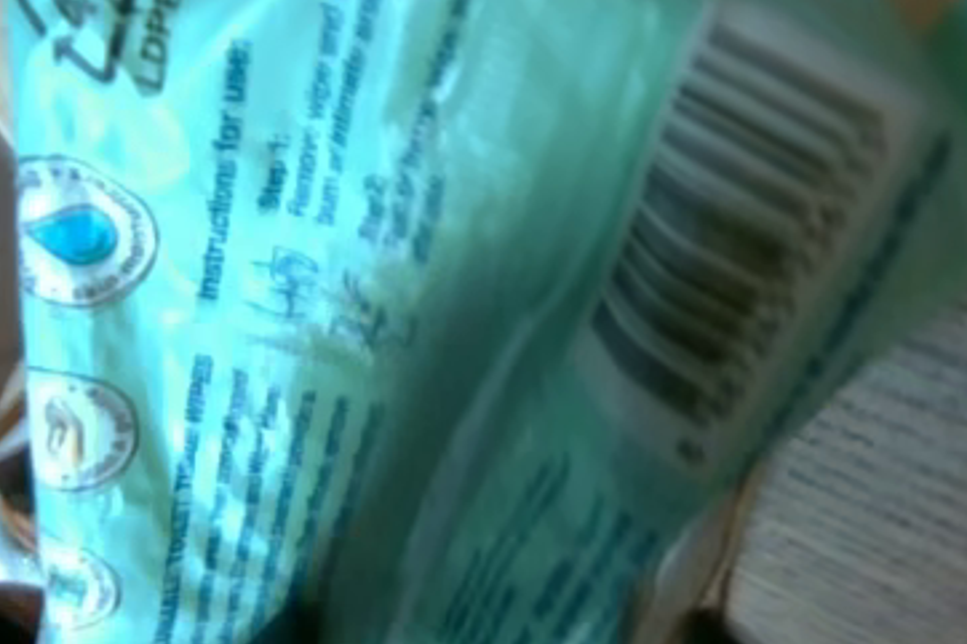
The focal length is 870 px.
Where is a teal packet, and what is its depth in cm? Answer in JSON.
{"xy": [511, 169], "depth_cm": 6.2}
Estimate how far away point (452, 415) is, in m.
0.073
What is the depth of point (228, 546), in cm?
8.0
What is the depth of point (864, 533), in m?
0.124
